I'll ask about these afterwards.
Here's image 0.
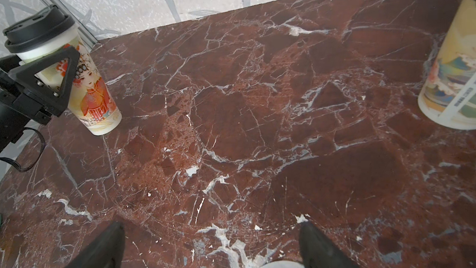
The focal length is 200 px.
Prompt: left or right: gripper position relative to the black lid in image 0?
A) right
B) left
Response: A

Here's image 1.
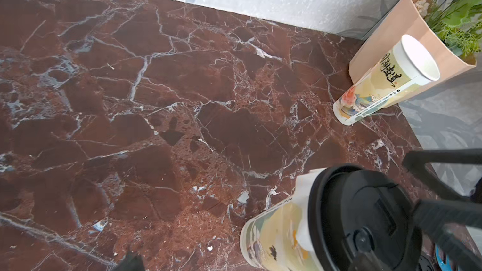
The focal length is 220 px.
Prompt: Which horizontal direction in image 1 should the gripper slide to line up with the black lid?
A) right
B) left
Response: A

